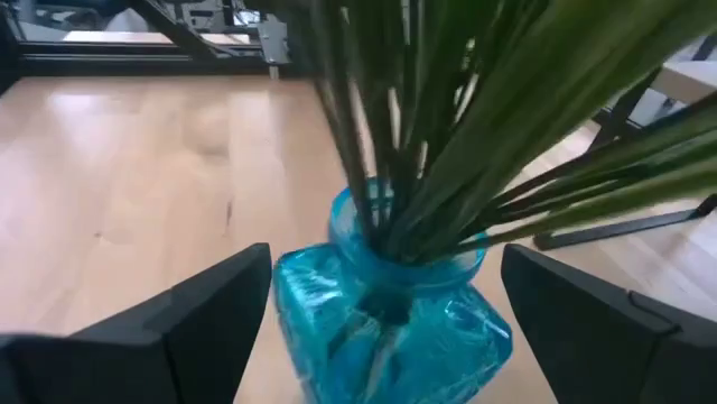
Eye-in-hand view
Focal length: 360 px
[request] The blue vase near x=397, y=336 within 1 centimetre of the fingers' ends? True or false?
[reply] False
